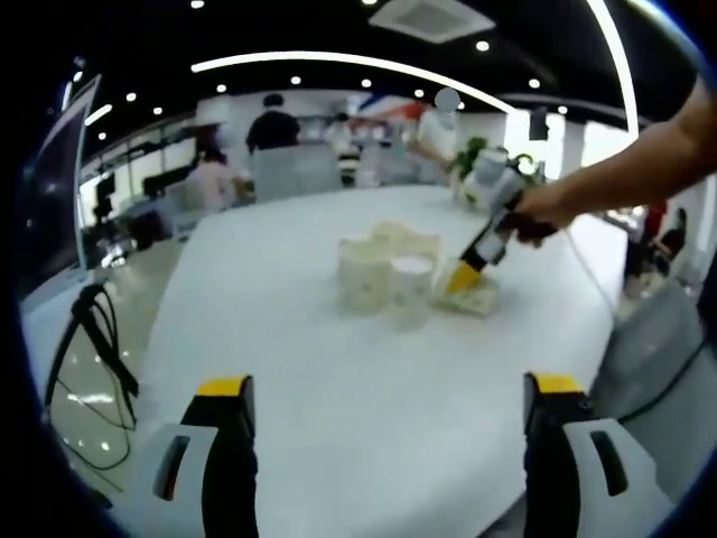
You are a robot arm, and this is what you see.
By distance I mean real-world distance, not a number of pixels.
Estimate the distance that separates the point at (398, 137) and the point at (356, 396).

525.7cm

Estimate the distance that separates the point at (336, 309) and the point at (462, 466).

26.0cm

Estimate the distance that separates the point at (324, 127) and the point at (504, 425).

531.4cm

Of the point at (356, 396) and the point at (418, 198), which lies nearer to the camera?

the point at (356, 396)

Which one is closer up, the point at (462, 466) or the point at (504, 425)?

the point at (462, 466)

